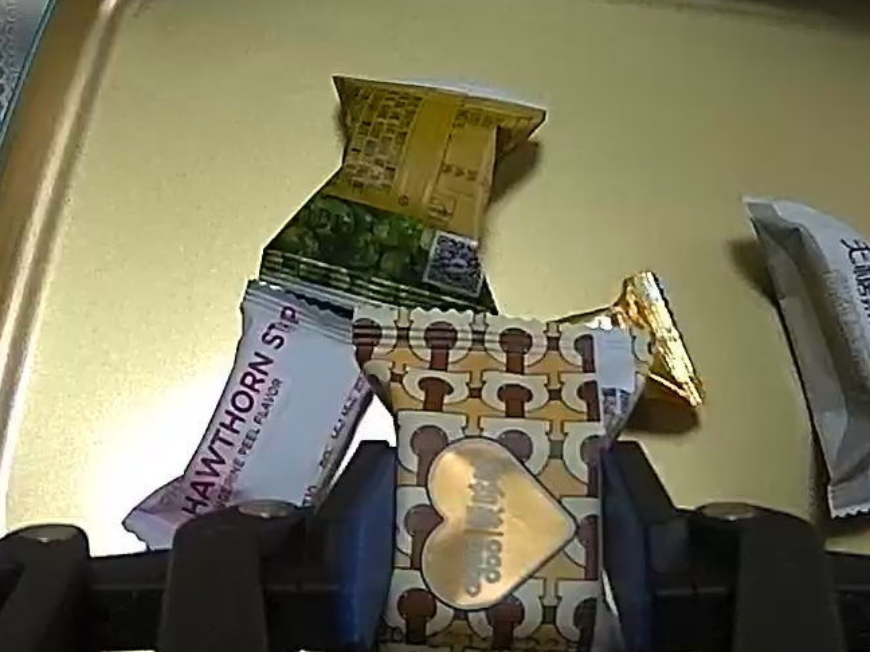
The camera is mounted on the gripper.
Seen from the camera, does the gold heart appear closer or farther than the yellow-green packet? closer
To reach where the gold metal tray @ [69, 107] sits, must the gold heart move closer to the camera or farther from the camera? farther
Seen from the wrist camera, is moving the gold heart toward the gold metal tray @ [69, 107] a move to the right or to the left? left
To bring the gold metal tray @ [69, 107] to the yellow-green packet, should the robot move it toward the left or the right side of the image? right
